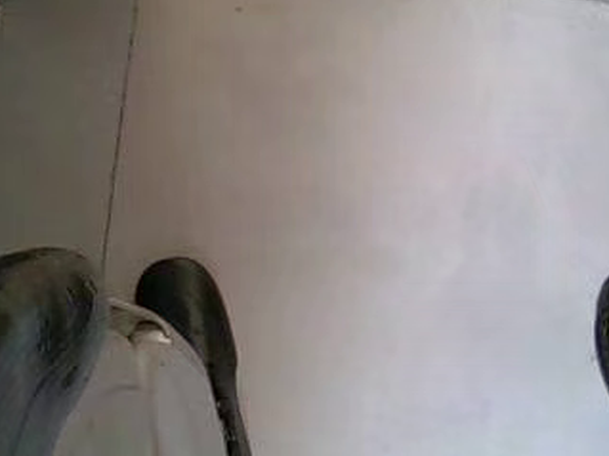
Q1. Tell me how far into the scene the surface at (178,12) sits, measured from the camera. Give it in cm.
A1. I'd say 62.4 centimeters.

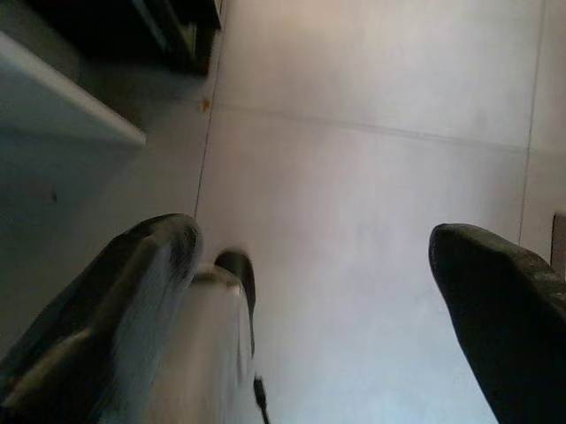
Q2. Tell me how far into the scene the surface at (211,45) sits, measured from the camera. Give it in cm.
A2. I'd say 62.8 centimeters.

